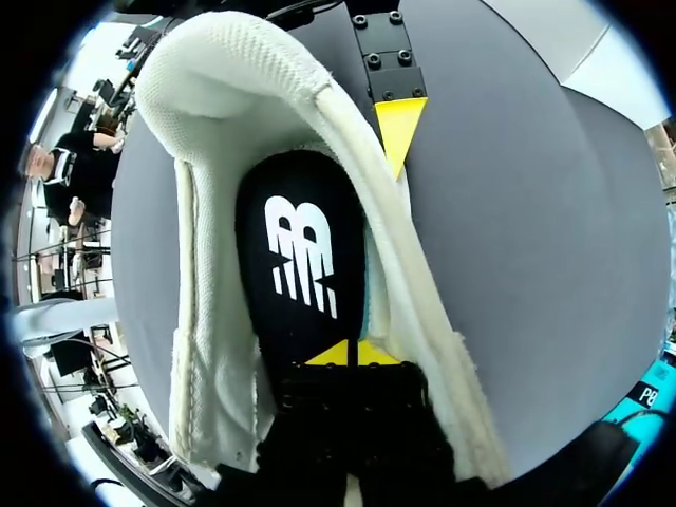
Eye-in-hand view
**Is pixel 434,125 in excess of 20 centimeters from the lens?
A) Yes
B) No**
B

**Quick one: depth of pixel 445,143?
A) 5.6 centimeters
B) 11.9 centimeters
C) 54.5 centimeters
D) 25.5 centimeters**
B

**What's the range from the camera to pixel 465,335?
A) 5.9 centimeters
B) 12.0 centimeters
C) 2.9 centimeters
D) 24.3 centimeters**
B

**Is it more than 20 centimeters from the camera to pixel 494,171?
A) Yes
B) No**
B

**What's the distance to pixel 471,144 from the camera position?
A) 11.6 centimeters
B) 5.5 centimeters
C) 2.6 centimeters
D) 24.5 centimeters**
A

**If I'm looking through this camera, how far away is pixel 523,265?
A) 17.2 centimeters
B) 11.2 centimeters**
B

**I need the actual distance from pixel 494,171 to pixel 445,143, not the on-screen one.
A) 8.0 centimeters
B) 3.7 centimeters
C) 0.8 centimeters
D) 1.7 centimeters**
B

